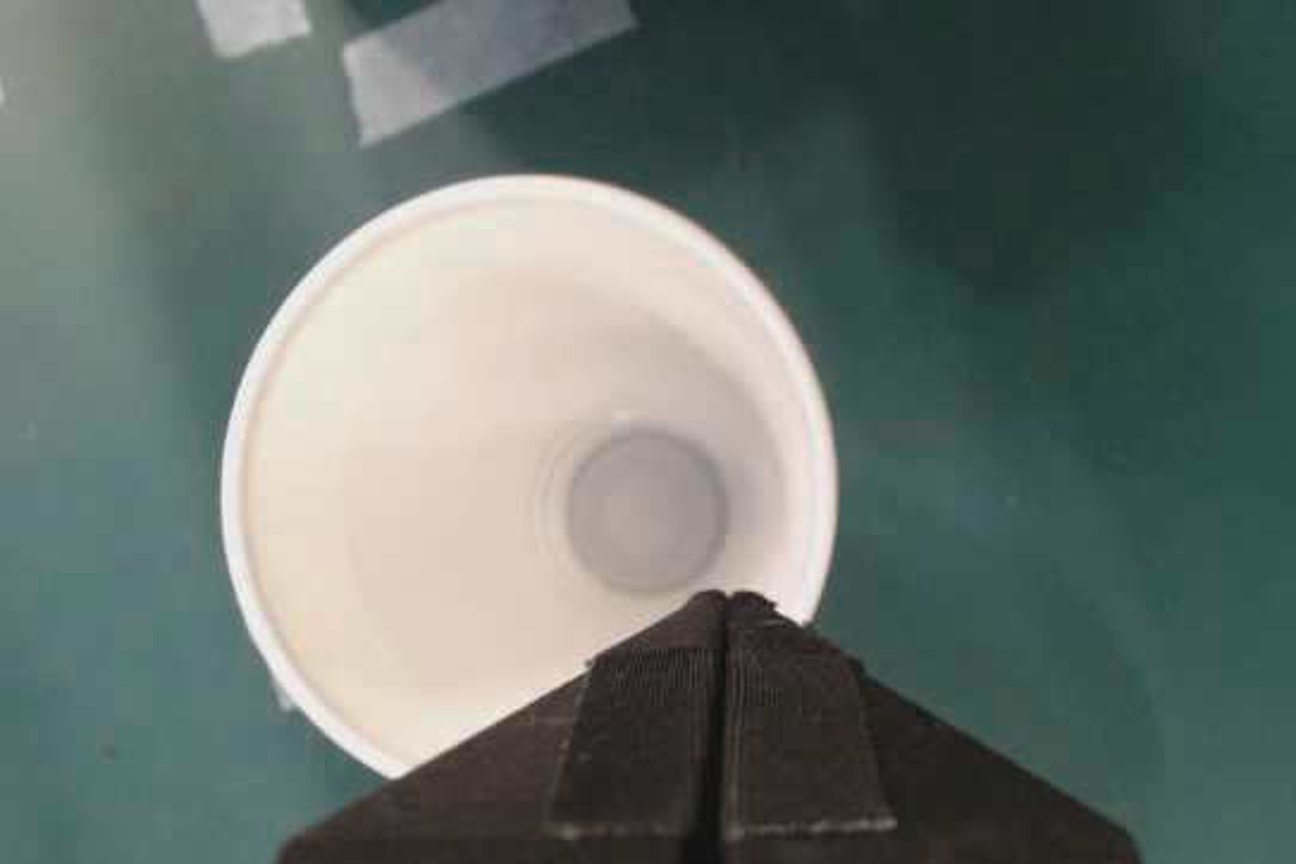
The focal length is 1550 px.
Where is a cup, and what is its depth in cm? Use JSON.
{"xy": [478, 428], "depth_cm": 22.0}
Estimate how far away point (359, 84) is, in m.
0.240
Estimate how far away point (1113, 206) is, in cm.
23.8
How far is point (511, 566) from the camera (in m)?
0.232
